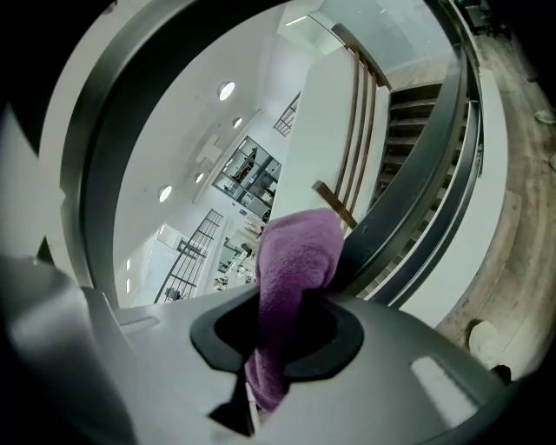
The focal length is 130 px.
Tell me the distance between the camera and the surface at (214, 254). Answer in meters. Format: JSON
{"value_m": 4.31}

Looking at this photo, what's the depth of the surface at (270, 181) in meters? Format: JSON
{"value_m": 7.57}

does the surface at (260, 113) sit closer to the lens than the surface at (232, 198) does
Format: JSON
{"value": true}

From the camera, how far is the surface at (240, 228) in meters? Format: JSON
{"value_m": 7.92}

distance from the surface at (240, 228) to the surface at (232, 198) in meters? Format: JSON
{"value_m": 1.90}

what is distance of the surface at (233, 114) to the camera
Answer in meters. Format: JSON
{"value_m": 4.89}

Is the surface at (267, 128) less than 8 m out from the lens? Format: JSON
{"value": true}

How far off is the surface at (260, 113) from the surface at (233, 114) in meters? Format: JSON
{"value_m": 1.41}

